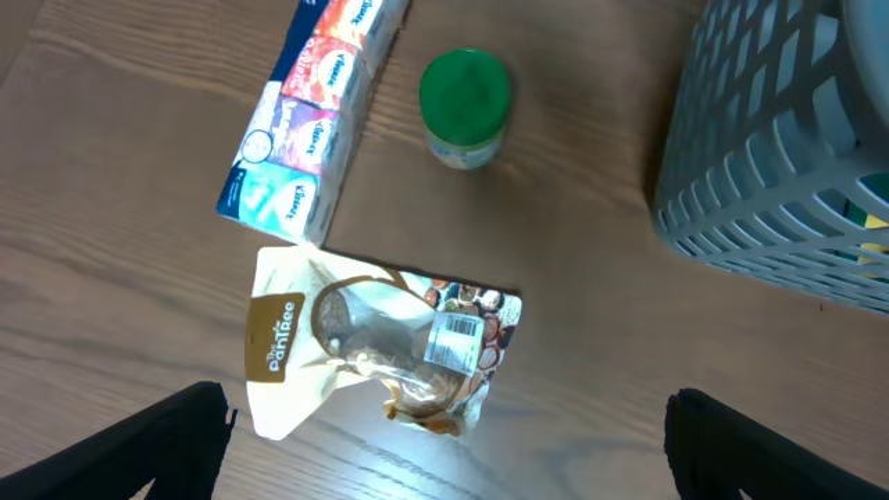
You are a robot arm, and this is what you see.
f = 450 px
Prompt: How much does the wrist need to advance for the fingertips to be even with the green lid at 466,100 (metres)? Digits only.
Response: 0.268

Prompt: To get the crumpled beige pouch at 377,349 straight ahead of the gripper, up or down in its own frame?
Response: down

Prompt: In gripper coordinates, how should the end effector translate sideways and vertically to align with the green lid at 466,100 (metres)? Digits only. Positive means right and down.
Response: (0.013, -0.027)

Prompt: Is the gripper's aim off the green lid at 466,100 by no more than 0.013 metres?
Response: no

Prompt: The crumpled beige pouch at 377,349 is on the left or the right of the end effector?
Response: left

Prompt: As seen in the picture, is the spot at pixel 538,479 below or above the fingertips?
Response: below

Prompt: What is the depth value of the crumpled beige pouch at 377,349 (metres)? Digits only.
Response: 0.334

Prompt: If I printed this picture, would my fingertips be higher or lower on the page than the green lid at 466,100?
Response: lower

